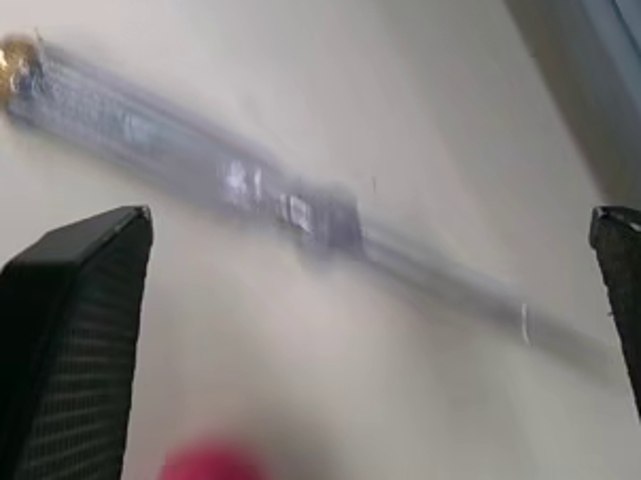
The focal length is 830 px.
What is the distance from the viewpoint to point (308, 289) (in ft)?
0.498

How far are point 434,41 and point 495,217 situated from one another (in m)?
0.035

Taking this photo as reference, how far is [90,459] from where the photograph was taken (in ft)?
0.251

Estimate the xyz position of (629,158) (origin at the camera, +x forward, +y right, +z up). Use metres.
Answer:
(0.149, 0.056, 0.015)

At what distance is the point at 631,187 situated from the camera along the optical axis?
152 millimetres

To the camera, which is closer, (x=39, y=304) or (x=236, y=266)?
(x=39, y=304)

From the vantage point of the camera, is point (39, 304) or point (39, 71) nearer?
point (39, 304)

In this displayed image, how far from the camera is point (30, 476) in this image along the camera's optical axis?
0.064 m

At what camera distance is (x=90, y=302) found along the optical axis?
7.8 centimetres

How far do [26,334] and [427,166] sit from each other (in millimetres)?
96

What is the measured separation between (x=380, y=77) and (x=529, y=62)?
0.028 metres

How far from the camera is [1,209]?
0.141m

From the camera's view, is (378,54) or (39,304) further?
(378,54)

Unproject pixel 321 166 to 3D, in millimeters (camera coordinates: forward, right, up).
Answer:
(150, 0, 14)

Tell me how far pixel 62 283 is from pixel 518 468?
4.33 inches

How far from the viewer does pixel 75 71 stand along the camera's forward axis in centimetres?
14.2

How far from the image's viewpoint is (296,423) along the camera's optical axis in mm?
154

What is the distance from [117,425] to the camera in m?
0.086

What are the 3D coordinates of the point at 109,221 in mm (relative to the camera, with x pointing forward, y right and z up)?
(96, -25, 2)

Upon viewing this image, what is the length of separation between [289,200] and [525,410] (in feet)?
0.196

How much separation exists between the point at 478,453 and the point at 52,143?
96 mm
